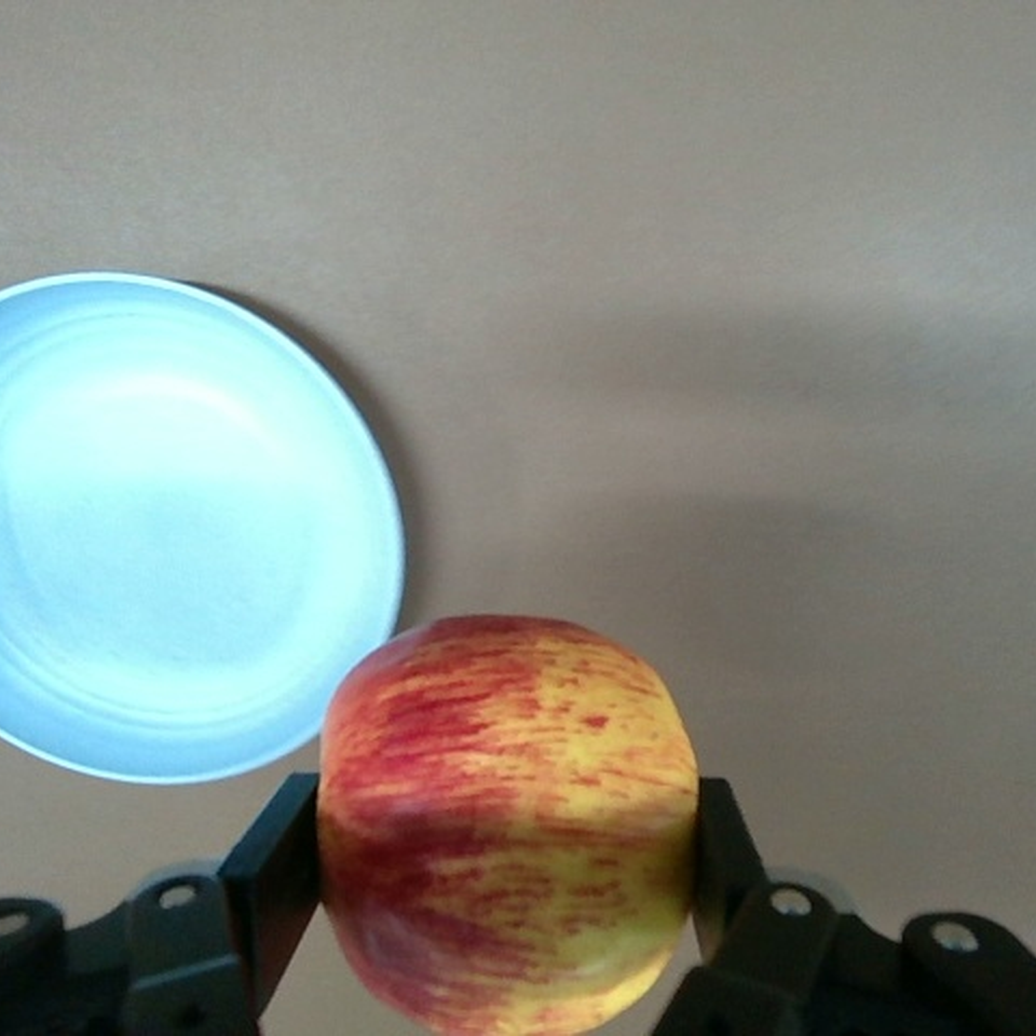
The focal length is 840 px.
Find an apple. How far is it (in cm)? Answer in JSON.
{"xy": [506, 793], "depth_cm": 12.2}
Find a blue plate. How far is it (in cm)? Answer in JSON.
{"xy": [132, 527], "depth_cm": 33.0}
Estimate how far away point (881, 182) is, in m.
0.315
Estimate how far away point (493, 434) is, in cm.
33.2
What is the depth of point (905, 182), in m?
0.315
